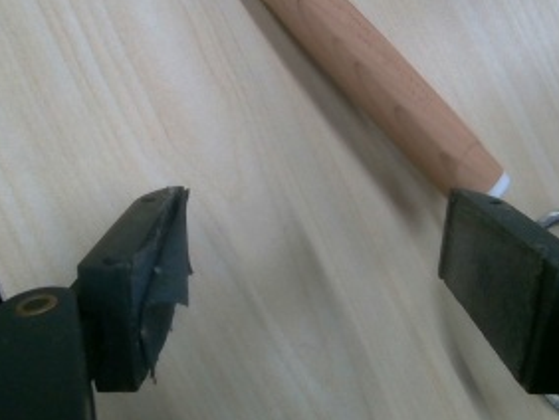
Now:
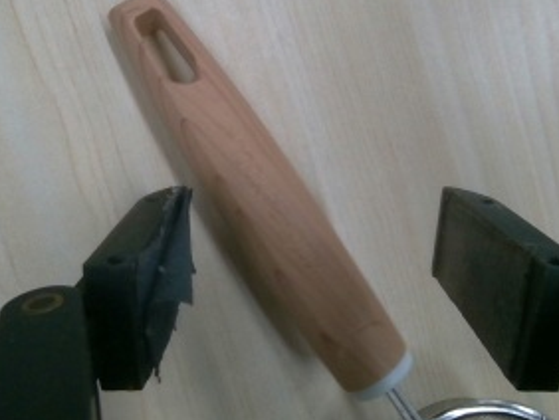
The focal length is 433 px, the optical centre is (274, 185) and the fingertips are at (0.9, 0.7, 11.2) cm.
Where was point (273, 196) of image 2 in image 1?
[382, 49]
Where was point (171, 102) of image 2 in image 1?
out of view
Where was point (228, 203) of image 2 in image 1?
[346, 59]
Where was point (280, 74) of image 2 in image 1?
out of view
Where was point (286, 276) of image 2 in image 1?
[405, 110]
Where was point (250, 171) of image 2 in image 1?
[360, 31]
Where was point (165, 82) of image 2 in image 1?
out of view
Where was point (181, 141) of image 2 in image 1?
[295, 19]
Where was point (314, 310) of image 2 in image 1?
[433, 136]
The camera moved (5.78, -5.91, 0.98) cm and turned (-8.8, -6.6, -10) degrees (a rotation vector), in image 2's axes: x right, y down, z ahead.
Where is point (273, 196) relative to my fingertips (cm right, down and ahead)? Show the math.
Same point in image 1: (382, 49)
Lens distortion: small
Without the rotation = (382, 49) rotated by (8.8, 6.6, 10) degrees = (476, -7)
Shift in x = 476 - 273 = 203 px
Pixels from centre = 476 - 274 = 202 px
Depth = (focal length * move right - pixels from centre * move ahead) / shift = (433 * 5.78 - 202 * 0.98) / 203 = (2502.74 - 197.96) / 203 = 2304.78 / 203 = 11.4 cm
Right of the camera = (x - centre x) * depth / focal length = (273 - 274) * 11.4 / 433 = 0.0 cm
Down from the camera = (y - centre y) * depth / focal length = (196 - 185) * 11.4 / 433 = 0.3 cm
Offset = (right, down, depth) - fingertips = (0.0, 0.3, 11.4) - (0.9, 0.7, 11.2) = (-0.9, -0.4, 0.2) cm
Between the fingers? yes
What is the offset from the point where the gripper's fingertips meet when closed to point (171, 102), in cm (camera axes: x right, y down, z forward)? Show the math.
Same point in image 1: out of view, so can't triangulate
Estimated depth ≈ 11.9 cm
Right of the camera = (x - centre x) * depth / focal length = (171 - 274) * 11.9 / 433 = -2.8 cm
Down from the camera = (y - centre y) * depth / focal length = (102 - 185) * 11.9 / 433 = -2.3 cm
Offset = (right, down, depth) - fingertips = (-2.8, -2.3, 11.9) - (0.9, 0.7, 11.2) = (-3.7, -3.0, 0.7) cm
Between the fingers? no
